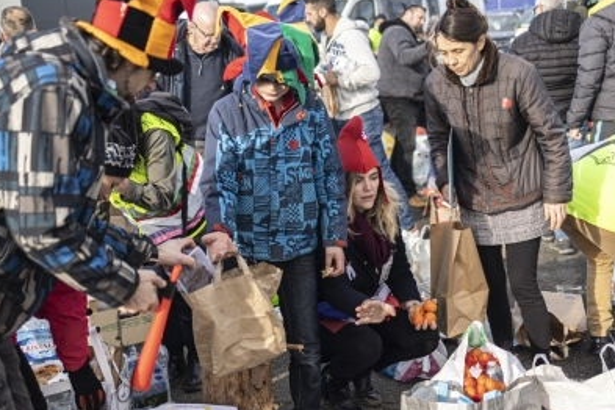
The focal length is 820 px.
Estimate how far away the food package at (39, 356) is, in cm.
423.4
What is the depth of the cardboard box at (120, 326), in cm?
410.2
